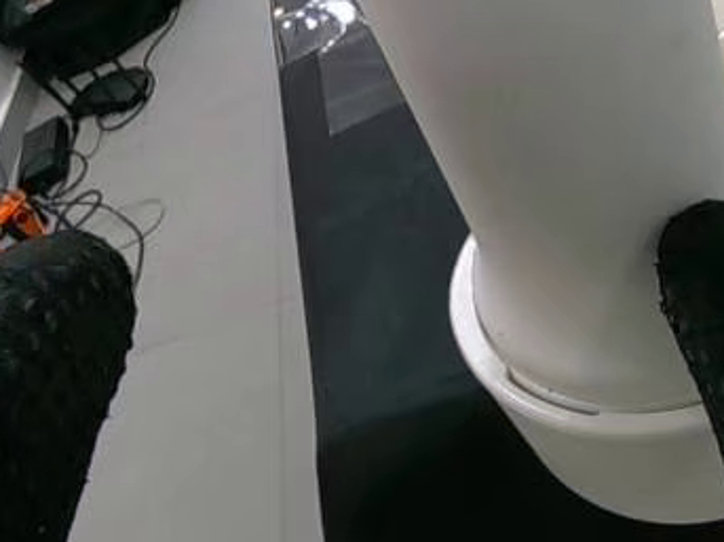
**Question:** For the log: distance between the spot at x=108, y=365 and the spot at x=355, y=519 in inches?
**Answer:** around 3 inches

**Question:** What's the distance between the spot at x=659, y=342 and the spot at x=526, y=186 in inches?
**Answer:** around 1 inch

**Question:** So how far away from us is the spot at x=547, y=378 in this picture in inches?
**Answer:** around 4 inches

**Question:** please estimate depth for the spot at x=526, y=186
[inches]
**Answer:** around 3 inches

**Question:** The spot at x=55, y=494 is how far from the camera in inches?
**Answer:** around 3 inches

